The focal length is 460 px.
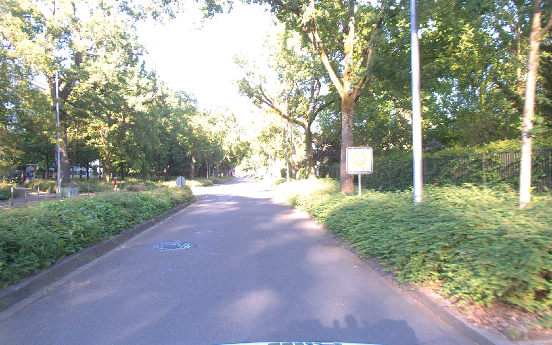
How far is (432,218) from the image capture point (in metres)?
6.67

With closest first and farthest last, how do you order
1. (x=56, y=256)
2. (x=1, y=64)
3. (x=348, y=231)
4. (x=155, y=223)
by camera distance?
(x=56, y=256)
(x=348, y=231)
(x=155, y=223)
(x=1, y=64)

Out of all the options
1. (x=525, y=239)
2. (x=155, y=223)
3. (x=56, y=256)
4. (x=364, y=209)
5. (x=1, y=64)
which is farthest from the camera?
(x=1, y=64)

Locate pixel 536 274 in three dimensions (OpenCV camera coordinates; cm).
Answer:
(251, 98, 456)

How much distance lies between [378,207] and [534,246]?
172 inches

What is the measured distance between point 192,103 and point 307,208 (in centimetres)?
4995

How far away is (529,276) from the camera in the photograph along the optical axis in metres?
4.50

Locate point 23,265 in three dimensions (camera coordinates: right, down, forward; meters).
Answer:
(-3.31, 1.18, 5.98)

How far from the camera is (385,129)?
33.2 m

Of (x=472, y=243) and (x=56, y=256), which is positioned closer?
(x=472, y=243)

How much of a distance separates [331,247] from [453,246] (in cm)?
462

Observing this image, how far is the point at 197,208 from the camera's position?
21629 mm

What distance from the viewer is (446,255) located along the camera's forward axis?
573 cm

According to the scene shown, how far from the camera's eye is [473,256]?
5144 millimetres

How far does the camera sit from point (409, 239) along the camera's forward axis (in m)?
6.62

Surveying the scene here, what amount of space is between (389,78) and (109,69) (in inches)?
1043

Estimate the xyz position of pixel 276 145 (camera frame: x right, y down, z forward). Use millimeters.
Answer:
(-533, -2967, 58387)

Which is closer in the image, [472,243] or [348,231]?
[472,243]

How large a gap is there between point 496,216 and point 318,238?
6360 mm

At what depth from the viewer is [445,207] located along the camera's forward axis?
6867 millimetres

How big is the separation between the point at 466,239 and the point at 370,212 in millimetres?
3125

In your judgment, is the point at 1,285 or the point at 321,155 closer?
the point at 1,285

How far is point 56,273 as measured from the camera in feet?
21.8
